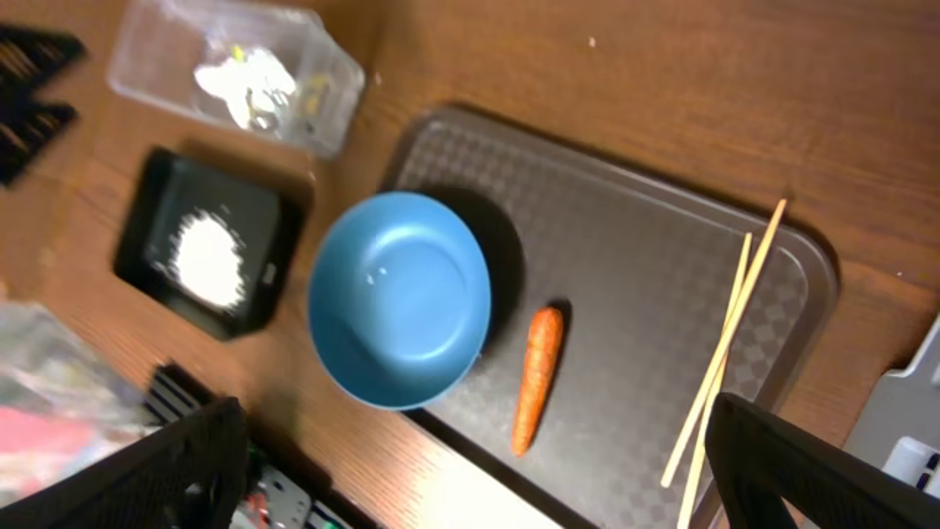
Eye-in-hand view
From the hand's current position, the small light-blue bowl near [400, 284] is to the left.
The left-right offset of the black tray near [605, 241] with respect to the end effector is 0.12 meters to the right.
The forward distance from the fingertips along the gripper's pointing direction to the small light-blue bowl is 0.37 meters.
The forward offset of the carrot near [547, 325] from the gripper's fingertips along the gripper's axis is 0.28 meters.
Ignoring sideways offset, the black tray near [605, 241] is ahead of the fingertips along the gripper's pointing direction by 0.32 meters.
To center on the carrot, the arm must translate right.
